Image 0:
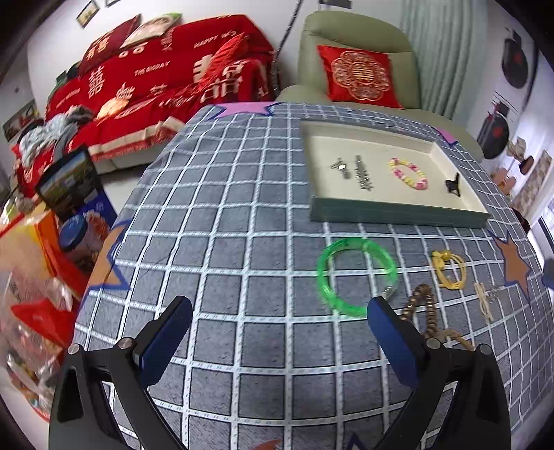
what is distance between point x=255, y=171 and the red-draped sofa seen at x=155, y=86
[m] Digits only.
1.514

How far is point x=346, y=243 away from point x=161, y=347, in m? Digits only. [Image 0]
0.181

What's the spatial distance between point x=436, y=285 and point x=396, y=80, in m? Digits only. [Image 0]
1.266

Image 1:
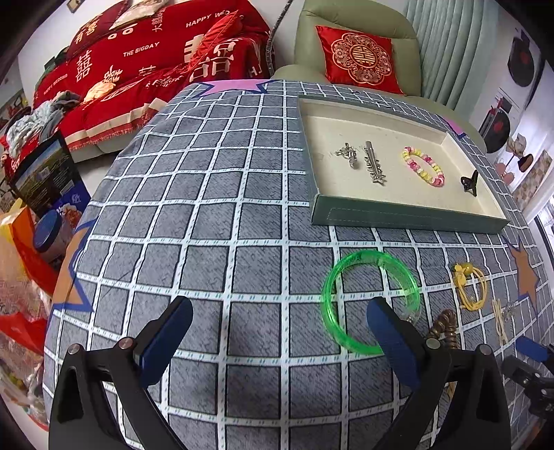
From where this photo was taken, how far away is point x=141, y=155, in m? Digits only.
0.224

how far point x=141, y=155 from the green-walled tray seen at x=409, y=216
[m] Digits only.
0.314

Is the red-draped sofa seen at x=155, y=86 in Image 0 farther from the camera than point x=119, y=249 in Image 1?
Yes

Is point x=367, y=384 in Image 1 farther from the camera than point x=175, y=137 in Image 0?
No

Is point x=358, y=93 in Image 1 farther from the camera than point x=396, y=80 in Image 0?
No

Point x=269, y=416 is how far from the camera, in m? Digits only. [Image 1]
0.097

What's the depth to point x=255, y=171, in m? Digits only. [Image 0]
0.282

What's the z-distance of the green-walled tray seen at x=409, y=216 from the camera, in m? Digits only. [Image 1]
0.161

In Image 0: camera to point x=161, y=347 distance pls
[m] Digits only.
0.070

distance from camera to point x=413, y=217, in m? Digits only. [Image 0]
0.213

